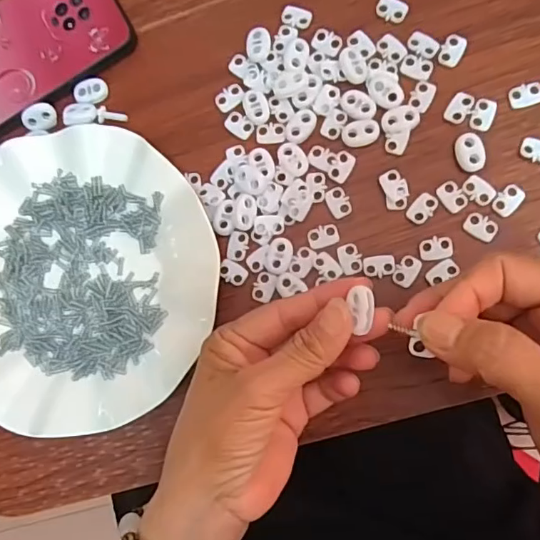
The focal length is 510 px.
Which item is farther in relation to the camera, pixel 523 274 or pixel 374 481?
pixel 374 481

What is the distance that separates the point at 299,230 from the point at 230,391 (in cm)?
13.3

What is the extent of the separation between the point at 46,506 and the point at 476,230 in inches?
12.64

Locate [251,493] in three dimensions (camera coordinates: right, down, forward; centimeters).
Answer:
(-0.9, 10.7, 23.7)

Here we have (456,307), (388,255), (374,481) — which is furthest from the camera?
(374,481)

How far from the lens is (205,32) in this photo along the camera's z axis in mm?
350

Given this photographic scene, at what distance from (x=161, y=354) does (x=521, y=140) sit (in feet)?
0.82

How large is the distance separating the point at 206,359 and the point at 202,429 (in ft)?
0.14

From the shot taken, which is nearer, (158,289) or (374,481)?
(158,289)

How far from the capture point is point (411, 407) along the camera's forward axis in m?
0.31

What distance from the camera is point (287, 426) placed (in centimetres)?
27.0

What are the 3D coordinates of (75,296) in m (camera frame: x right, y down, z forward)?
(-0.126, 0.017, 0.328)

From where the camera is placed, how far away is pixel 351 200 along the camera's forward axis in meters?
0.32

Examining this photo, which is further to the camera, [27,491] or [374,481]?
[374,481]

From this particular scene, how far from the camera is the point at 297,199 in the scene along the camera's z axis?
325 mm

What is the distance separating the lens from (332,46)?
0.34m

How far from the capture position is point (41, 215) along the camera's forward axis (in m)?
0.34

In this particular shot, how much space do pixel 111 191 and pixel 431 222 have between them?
20.0 centimetres

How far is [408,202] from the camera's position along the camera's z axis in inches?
12.57

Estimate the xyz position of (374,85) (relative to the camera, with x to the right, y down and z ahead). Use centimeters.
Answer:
(6.3, -11.1, 32.5)

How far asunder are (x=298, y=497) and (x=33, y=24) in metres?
0.39

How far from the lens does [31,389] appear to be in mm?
314

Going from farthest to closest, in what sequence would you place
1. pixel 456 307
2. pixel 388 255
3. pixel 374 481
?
pixel 374 481, pixel 388 255, pixel 456 307
